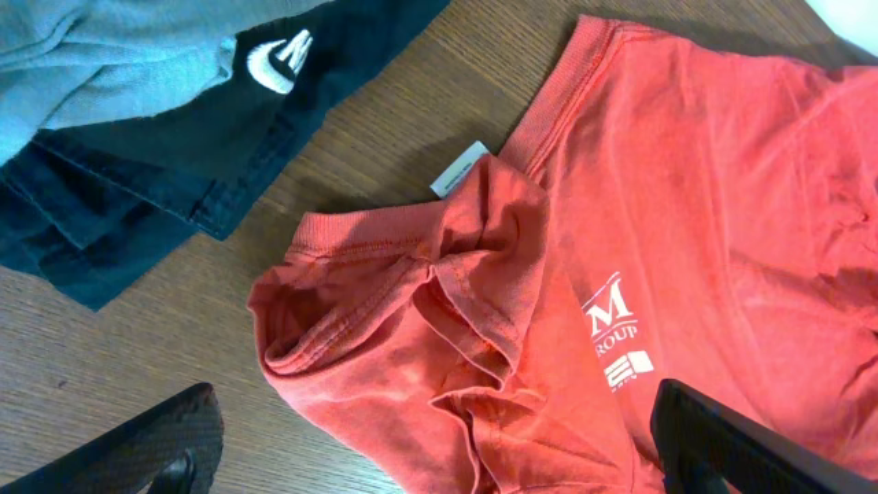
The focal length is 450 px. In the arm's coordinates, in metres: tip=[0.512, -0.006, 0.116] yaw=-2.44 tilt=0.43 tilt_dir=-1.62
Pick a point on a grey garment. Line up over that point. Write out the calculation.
Grey garment: pixel (107, 61)
Going straight down, the gripper lands at: (367, 295)
Offset right in the image ≈ -0.072 m
Offset up in the image ≈ 0.077 m
Image right, in the arm's axes = (cos(yaw), sin(yaw)) = (cos(-2.44), sin(-2.44)) = (-0.764, -0.645)
Image up, in the arm's axes = (-sin(yaw), cos(yaw)) = (0.645, -0.764)
Move = offset right * image right + offset up * image up = -0.072 * (-0.764, -0.645) + 0.077 * (0.645, -0.764) = (0.105, -0.012) m
Goal = tip + move = (0.512, -0.006) + (0.105, -0.012) = (0.617, -0.018) m
Distance to move = sqrt(0.105^2 + (-0.012)^2) = 0.106 m
Lined up before moving (within 0.02 m)? 0.106 >= 0.02, so no
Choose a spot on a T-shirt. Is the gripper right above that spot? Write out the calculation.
T-shirt: pixel (641, 253)
Going straight down, the gripper lands at: (367, 295)
Offset right in the image ≈ 0.158 m
Offset up in the image ≈ 0.008 m
Image right, in the arm's axes = (cos(yaw), sin(yaw)) = (cos(-2.44), sin(-2.44)) = (-0.764, -0.645)
Image up, in the arm's axes = (-sin(yaw), cos(yaw)) = (0.645, -0.764)
Move = offset right * image right + offset up * image up = 0.158 * (-0.764, -0.645) + 0.008 * (0.645, -0.764) = (-0.116, -0.108) m
Goal = tip + move = (0.512, -0.006) + (-0.116, -0.108) = (0.396, -0.114) m
Distance to move = sqrt((-0.116)^2 + (-0.108)^2) = 0.158 m
Lined up (within 0.02 m)? 0.158 >= 0.02, so no
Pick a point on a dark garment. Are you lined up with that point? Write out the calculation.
Dark garment: pixel (102, 210)
Going straight down, the gripper lands at: (367, 295)
Offset right in the image ≈ -0.093 m
Offset up in the image ≈ 0.035 m
Image right, in the arm's axes = (cos(yaw), sin(yaw)) = (cos(-2.44), sin(-2.44)) = (-0.764, -0.645)
Image up, in the arm's axes = (-sin(yaw), cos(yaw)) = (0.645, -0.764)
Move = offset right * image right + offset up * image up = -0.093 * (-0.764, -0.645) + 0.035 * (0.645, -0.764) = (0.094, 0.033) m
Goal = tip + move = (0.512, -0.006) + (0.094, 0.033) = (0.606, 0.027) m
Distance to move = sqrt(0.094^2 + 0.033^2) = 0.100 m
Lined up (within 0.02 m)? 0.100 >= 0.02, so no
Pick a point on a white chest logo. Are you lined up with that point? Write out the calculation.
White chest logo: pixel (269, 77)
Going straight down, the gripper lands at: (367, 295)
Offset right in the image ≈ -0.034 m
Offset up in the image ≈ 0.080 m
Image right, in the arm's axes = (cos(yaw), sin(yaw)) = (cos(-2.44), sin(-2.44)) = (-0.764, -0.645)
Image up, in the arm's axes = (-sin(yaw), cos(yaw)) = (0.645, -0.764)
Move = offset right * image right + offset up * image up = -0.034 * (-0.764, -0.645) + 0.080 * (0.645, -0.764) = (0.078, -0.039) m
Goal = tip + move = (0.512, -0.006) + (0.078, -0.039) = (0.590, -0.045) m
Distance to move = sqrt(0.078^2 + (-0.039)^2) = 0.087 m
Lined up (within 0.02 m)? 0.087 >= 0.02, so no
